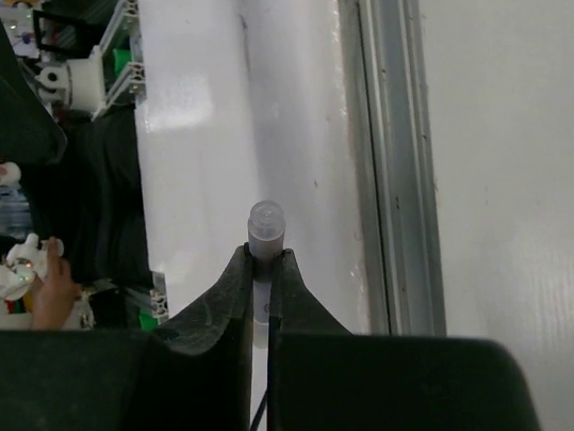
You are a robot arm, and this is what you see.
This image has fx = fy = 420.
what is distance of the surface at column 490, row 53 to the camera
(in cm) Roughly 22.3 cm.
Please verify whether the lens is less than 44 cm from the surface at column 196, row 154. No.
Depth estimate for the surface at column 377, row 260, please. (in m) Roughly 0.315 m.
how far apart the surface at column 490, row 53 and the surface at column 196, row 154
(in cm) Roughly 41.9 cm.
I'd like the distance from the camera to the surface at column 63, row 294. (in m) Roughly 0.901 m.
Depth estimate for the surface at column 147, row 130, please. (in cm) Roughly 74.4 cm.
